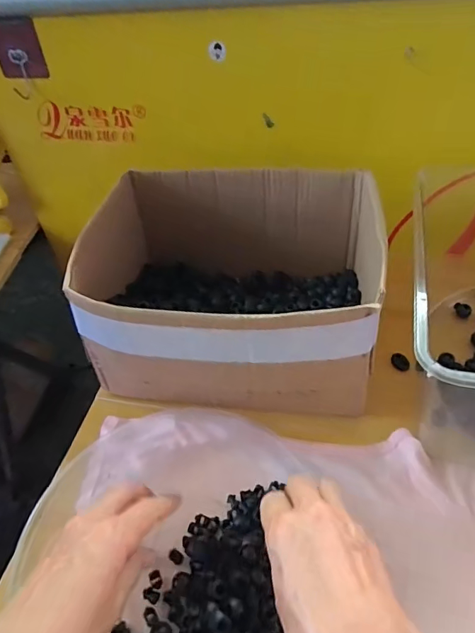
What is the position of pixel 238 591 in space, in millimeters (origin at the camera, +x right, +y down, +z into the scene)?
(0, 192, 318)

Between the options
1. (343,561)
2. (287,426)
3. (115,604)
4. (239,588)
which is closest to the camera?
(343,561)

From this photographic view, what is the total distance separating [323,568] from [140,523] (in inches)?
4.78

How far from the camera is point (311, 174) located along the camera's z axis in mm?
499

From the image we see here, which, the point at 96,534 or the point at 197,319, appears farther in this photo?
the point at 197,319

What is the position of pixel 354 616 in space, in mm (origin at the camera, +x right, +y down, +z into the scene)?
(54, 139, 211)

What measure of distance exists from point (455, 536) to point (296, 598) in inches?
7.67

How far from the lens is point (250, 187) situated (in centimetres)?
51.5

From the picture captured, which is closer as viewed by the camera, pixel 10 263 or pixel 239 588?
pixel 239 588

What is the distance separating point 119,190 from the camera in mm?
502

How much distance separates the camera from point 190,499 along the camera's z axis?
388 millimetres

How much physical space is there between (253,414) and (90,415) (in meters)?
0.171

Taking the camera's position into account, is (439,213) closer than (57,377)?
Yes

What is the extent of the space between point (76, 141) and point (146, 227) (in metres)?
0.163

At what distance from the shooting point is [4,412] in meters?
0.929

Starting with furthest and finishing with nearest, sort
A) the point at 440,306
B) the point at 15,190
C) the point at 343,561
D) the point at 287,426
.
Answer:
1. the point at 15,190
2. the point at 440,306
3. the point at 287,426
4. the point at 343,561

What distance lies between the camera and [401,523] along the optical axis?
0.371 meters

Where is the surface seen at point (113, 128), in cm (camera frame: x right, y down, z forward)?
(-15.8, -24.0, 58.4)

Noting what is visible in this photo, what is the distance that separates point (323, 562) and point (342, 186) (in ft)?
1.263

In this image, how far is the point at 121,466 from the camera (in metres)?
0.429

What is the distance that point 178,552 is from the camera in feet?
1.157

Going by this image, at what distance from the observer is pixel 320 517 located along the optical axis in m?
0.256

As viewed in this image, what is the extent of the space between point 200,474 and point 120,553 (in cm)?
14.0
